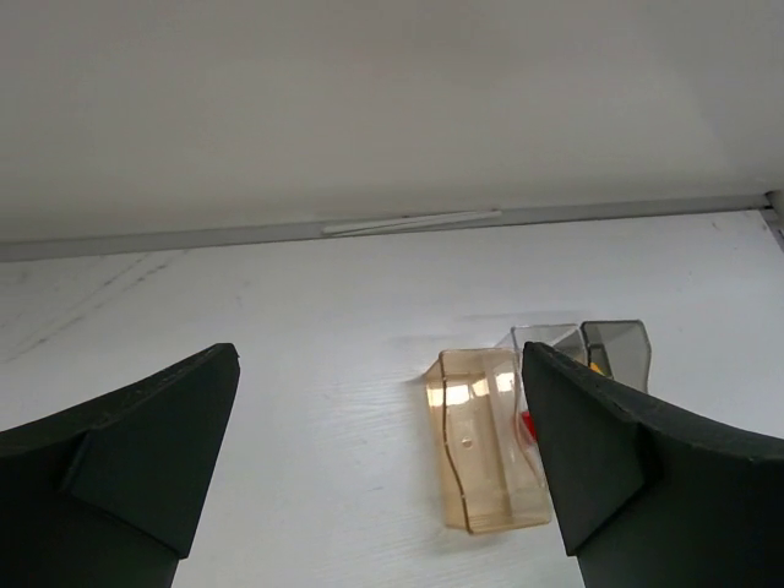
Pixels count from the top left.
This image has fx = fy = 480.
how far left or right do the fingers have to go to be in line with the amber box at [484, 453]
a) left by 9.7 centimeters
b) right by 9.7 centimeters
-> b
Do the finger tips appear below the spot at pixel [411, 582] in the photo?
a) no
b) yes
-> a
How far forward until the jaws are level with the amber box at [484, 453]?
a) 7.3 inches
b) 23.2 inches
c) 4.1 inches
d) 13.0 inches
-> c
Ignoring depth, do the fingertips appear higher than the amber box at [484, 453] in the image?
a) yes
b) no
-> a
